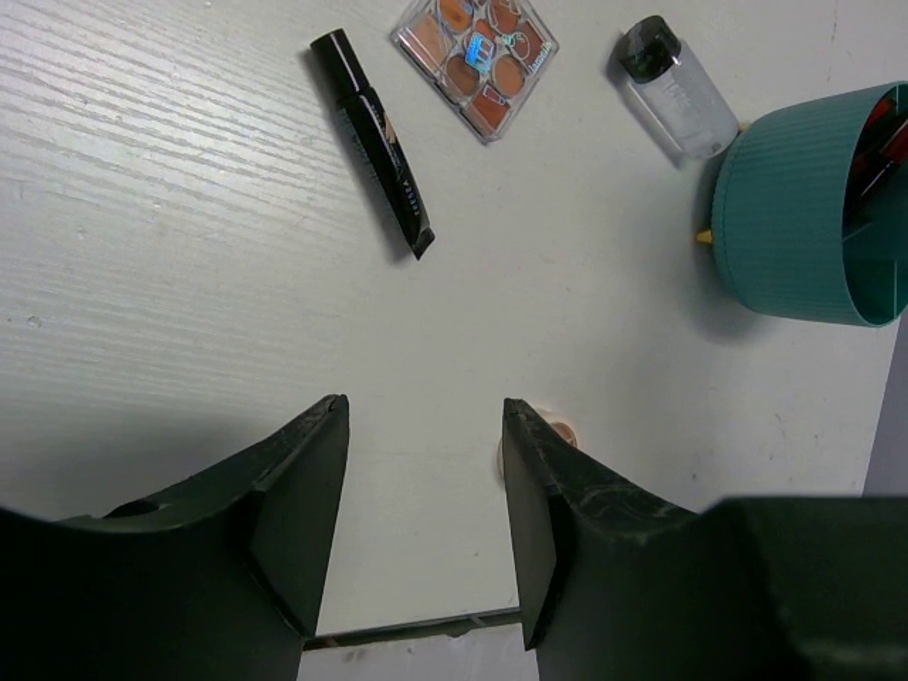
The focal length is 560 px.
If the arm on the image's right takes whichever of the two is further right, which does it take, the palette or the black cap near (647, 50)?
the black cap
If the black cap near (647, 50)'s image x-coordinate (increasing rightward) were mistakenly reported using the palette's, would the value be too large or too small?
too small
